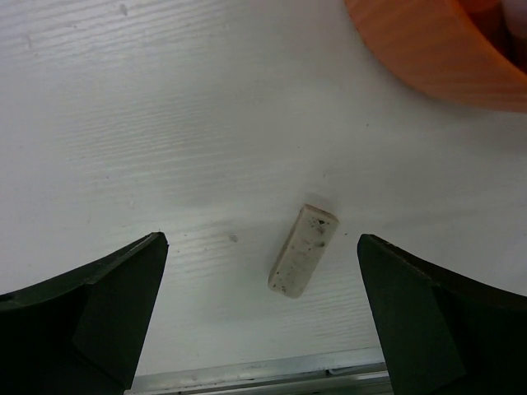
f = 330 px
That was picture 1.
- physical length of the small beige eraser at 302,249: 53 millimetres
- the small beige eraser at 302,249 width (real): 21 millimetres
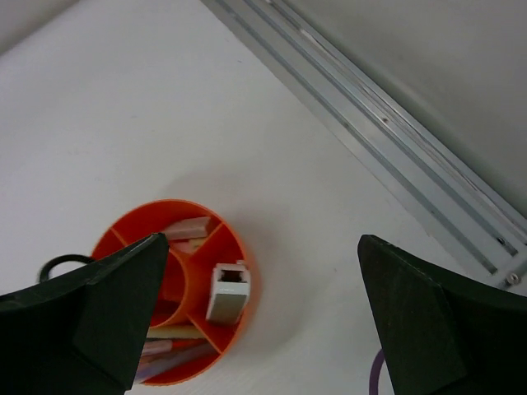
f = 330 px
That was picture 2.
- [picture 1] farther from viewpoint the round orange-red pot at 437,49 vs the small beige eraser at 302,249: the small beige eraser
